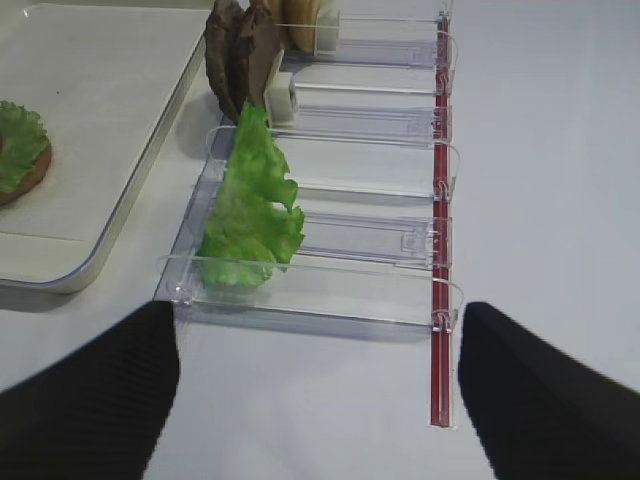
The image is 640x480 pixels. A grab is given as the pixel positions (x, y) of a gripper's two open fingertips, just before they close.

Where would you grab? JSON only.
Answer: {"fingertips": [[194, 209], [308, 141]]}

